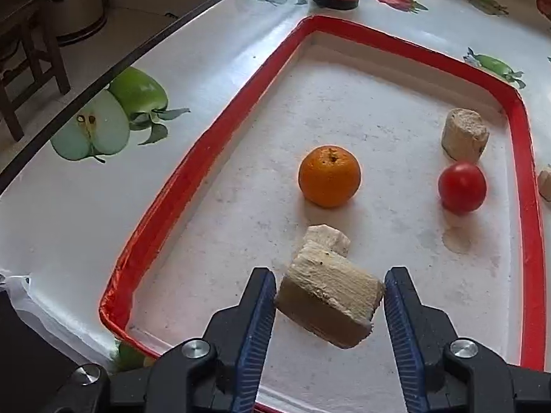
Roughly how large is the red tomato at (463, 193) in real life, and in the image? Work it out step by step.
Real span ≈ 3.2 cm
Opposite edges: (455, 163), (469, 212)
Apparent span = sqrt((469 - 455)^2 + (212 - 163)^2) = 51 px
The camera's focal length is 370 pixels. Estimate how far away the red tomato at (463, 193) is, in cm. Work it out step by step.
Depth = focal length * real span / apparent span = 370 * 3.2 / 51 = 23.2 cm
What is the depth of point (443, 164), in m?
0.263
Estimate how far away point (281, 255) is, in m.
0.194
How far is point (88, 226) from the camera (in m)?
0.178
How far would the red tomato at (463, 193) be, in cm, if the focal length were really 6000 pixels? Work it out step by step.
Depth = focal length * real span / apparent span = 6000 * 3.2 / 51 = 376.5 cm
